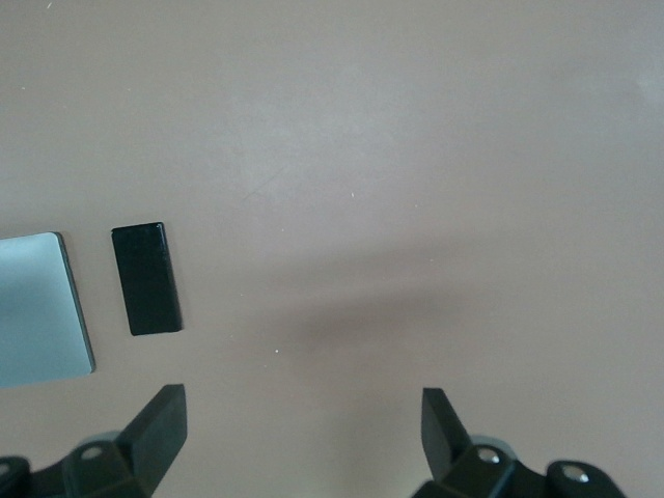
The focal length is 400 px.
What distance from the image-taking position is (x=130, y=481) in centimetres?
8.9

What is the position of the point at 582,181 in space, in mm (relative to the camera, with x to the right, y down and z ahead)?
(347, -97, 557)

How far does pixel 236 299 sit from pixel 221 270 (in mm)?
46

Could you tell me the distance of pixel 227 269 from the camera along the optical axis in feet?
1.867

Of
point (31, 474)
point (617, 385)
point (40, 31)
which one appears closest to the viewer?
point (31, 474)

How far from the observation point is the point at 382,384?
1.957ft

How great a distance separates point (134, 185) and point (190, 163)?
0.276 feet

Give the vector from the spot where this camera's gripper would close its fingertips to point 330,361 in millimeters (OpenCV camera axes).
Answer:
(5, 103, 427)

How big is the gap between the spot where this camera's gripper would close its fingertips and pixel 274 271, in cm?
41.4

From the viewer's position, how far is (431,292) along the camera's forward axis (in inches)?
22.74

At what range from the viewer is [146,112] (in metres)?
0.537

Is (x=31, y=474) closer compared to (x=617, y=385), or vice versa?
(x=31, y=474)

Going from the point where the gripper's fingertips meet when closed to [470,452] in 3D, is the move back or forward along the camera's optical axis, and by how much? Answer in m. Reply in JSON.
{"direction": "back", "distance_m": 0.056}

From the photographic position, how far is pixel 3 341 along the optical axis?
57.0 cm

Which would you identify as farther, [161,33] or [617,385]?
[617,385]

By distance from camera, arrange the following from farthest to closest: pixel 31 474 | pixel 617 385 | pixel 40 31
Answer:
pixel 617 385 > pixel 40 31 > pixel 31 474

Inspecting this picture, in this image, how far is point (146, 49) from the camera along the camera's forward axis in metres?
0.526

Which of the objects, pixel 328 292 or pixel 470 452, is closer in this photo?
pixel 470 452

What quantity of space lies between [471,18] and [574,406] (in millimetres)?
580

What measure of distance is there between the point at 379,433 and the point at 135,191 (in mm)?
500

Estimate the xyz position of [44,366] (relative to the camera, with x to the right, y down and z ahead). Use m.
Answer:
(-0.422, 0.169, 0.578)

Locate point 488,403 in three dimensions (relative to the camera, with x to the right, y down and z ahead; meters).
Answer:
(0.232, 0.230, 0.603)

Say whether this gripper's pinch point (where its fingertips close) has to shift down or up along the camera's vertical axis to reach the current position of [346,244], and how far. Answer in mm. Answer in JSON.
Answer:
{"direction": "up", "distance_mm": 69}

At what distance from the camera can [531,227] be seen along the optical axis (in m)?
0.566

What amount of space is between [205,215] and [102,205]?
14.5cm

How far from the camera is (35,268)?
555 mm

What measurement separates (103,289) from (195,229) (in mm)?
162
